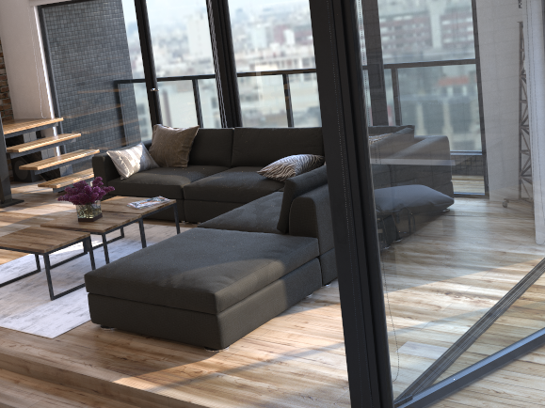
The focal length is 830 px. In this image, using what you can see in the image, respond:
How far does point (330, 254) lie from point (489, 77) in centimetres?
251

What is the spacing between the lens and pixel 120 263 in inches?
191

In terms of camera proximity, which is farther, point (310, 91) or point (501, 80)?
point (310, 91)

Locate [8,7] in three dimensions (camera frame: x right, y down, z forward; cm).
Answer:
(-310, -229, 952)

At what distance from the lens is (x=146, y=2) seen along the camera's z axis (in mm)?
8388

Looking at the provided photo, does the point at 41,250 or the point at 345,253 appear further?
the point at 41,250

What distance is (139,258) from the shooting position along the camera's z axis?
4901mm

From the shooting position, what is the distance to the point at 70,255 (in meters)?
6.50

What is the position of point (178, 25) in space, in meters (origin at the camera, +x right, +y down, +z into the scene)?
(-0.94, -1.78, 8.23)

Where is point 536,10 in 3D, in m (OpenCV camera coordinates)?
(0.84, -0.62, 2.66)

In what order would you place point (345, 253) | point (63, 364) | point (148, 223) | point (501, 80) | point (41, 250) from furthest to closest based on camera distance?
point (148, 223) → point (41, 250) → point (63, 364) → point (345, 253) → point (501, 80)

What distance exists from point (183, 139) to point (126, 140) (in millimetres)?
1617

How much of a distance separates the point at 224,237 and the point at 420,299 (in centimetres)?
215

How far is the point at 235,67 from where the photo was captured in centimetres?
795

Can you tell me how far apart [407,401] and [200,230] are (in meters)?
2.37

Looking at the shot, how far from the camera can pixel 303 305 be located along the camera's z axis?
16.2ft

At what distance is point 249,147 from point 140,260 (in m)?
2.67

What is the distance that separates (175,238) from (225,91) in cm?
305

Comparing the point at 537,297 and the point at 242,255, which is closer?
the point at 537,297

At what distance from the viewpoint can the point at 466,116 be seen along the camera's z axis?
2.89m

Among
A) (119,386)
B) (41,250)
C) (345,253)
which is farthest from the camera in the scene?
(41,250)

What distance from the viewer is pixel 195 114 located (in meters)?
8.39

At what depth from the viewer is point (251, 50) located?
779cm
